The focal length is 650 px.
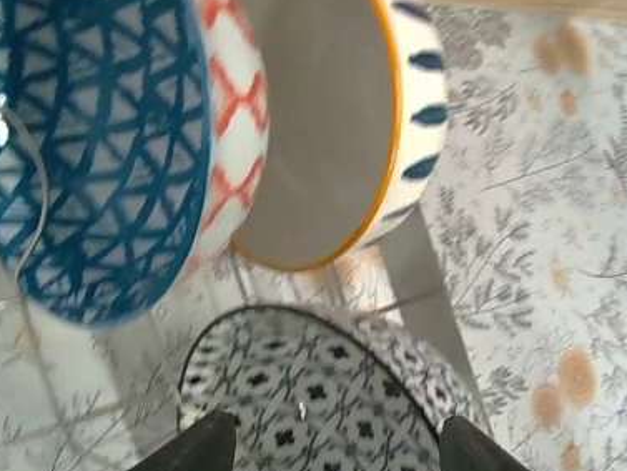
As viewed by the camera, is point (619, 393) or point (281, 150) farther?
point (619, 393)

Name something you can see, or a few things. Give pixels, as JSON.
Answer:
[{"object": "orange-rimmed bowl", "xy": [326, 90]}, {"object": "blue bowl", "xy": [87, 102]}]

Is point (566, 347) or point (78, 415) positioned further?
point (566, 347)

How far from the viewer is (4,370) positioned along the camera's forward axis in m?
0.234

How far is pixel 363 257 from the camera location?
0.345 metres

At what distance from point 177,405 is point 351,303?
212 millimetres

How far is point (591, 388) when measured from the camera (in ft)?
1.421

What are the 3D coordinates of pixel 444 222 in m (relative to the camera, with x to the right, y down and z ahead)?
(0.079, -0.007, 0.387)

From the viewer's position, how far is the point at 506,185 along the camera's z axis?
429 mm

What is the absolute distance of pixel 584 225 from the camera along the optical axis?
18.59 inches

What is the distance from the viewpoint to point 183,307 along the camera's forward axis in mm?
280

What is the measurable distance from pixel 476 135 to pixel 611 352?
18.9cm

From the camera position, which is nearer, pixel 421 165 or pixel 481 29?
pixel 421 165

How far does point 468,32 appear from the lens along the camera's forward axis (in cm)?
44.2

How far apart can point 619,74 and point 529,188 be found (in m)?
0.186

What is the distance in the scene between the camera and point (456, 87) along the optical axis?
42.3 centimetres

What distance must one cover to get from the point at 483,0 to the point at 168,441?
41.9cm

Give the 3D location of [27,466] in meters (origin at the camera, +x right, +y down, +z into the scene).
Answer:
(-0.038, 0.030, 0.084)
